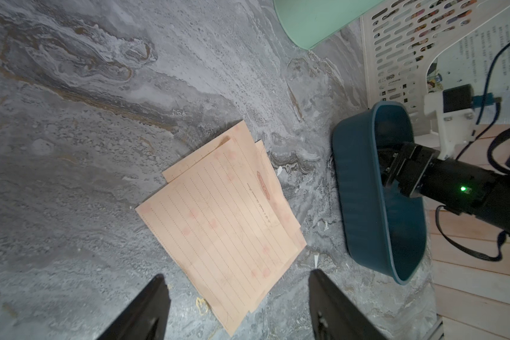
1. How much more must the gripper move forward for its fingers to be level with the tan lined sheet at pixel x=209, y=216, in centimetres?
Around 8.5 centimetres to go.
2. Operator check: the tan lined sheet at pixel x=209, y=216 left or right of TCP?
Hmm, left.
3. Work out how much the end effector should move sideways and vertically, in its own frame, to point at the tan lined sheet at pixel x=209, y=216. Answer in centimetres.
The gripper should go 2.8 centimetres to the left and 3.7 centimetres down.
